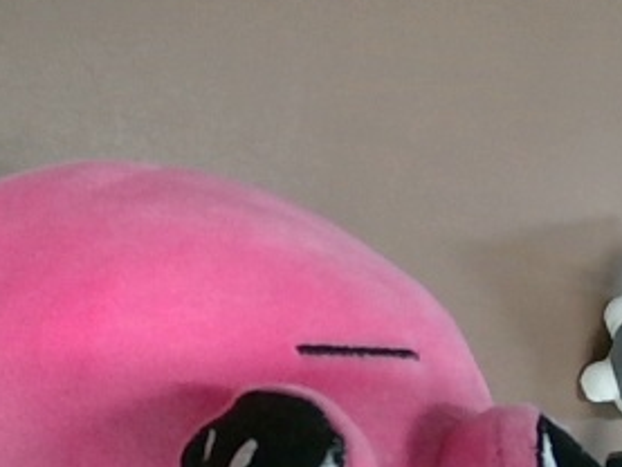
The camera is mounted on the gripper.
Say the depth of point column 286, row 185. approximately 62.3 cm
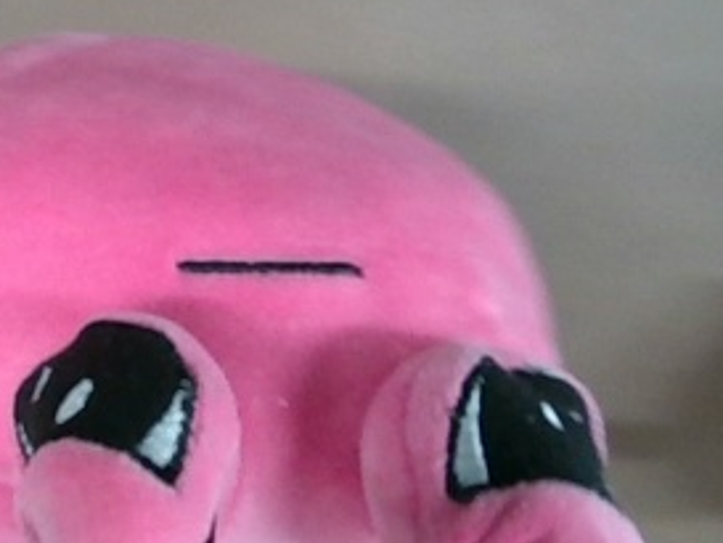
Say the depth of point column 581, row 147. approximately 46.6 cm
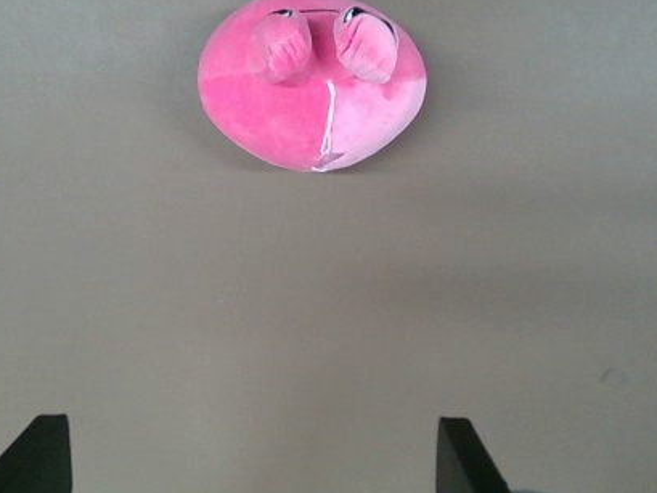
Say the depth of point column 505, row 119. approximately 61.3 cm
